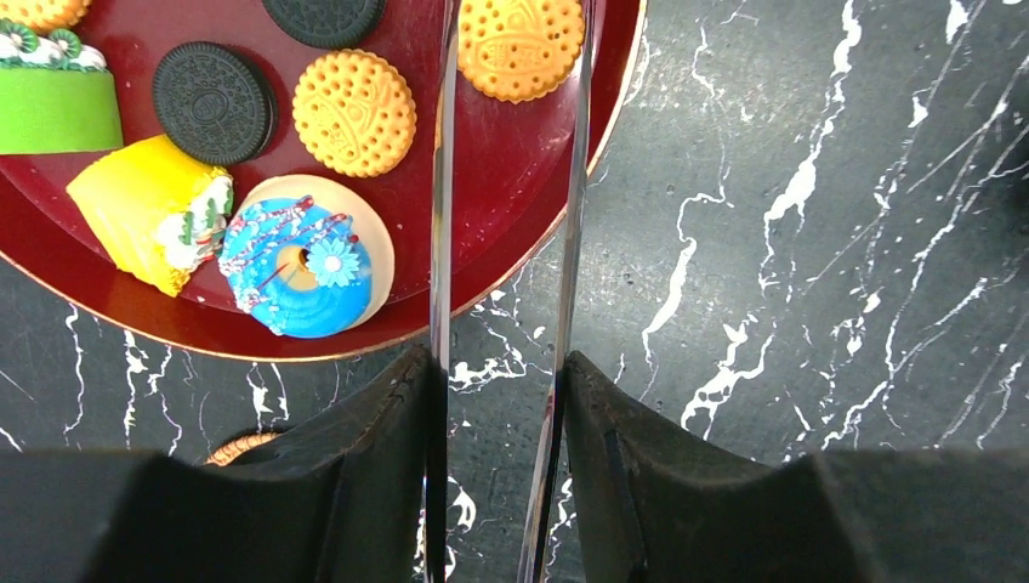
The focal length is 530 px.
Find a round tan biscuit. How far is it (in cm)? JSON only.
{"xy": [522, 43], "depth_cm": 18.8}
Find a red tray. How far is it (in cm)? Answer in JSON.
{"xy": [510, 182], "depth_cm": 22.2}
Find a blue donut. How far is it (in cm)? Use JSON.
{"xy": [295, 270], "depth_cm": 22.1}
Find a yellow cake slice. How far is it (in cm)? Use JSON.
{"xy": [152, 209], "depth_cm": 19.1}
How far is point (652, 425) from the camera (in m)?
0.090
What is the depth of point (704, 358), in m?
0.254
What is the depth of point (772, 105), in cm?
21.0
